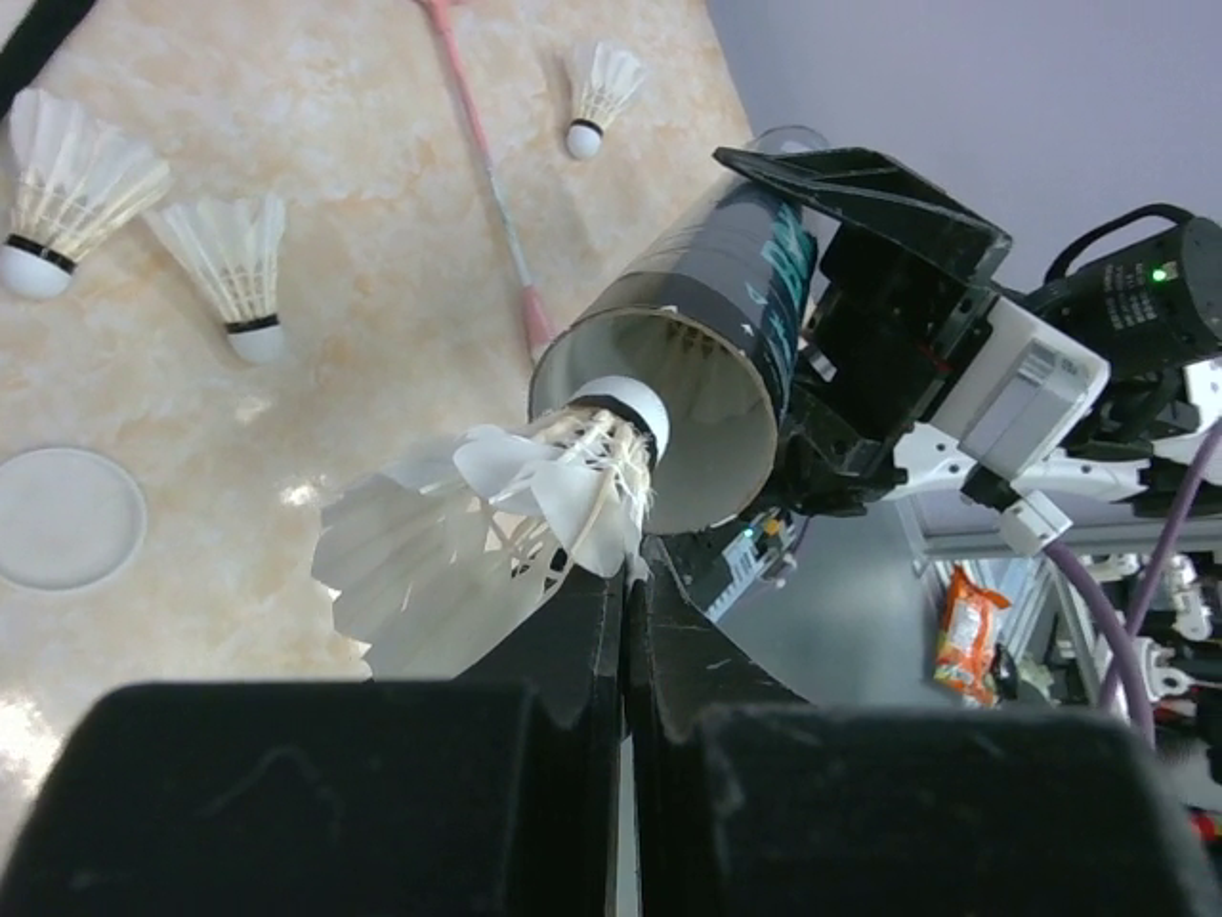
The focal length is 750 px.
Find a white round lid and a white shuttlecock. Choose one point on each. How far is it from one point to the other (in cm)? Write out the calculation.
White round lid: pixel (73, 516), depth ≈ 34.1 cm
White shuttlecock: pixel (86, 180), depth ≈ 32.5 cm
Offset in the image plane ≈ 15.0 cm
Depth offset = 34.1 - 32.5 = 1.6 cm
Straight-line distance = √(offset in the image plane² + depth offset²) = √(15.0² + 1.6²) = 15.1 cm
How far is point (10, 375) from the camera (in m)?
0.332
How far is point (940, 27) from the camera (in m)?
0.702
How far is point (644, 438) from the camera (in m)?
0.162
